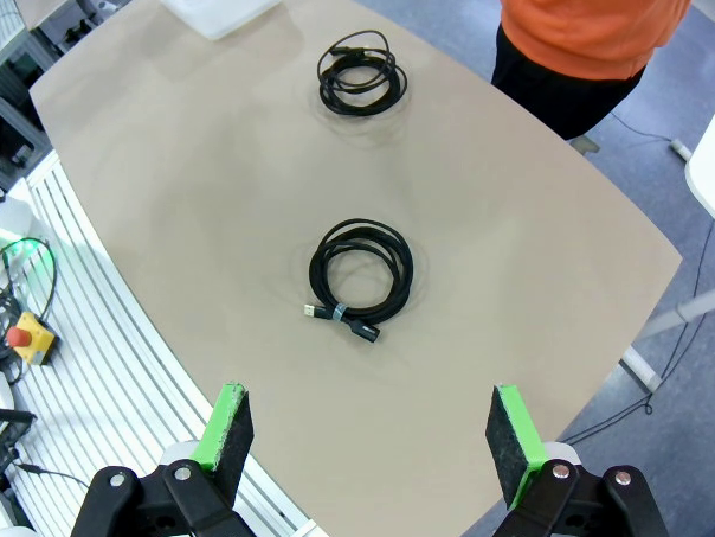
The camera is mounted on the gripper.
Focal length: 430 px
**Question:** Estimate depth: the point at 430,102.
[a] 1.326 meters [b] 0.607 meters
**Answer:** b

**Question:** The point at 94,397 vs the point at 702,247: is the first one farther from the camera?
[a] Yes [b] No
**Answer:** b

**Question:** Camera-to-point at 669,523 range?
[a] 1.060 meters [b] 4.138 meters [c] 0.537 meters [d] 2.095 meters
**Answer:** a

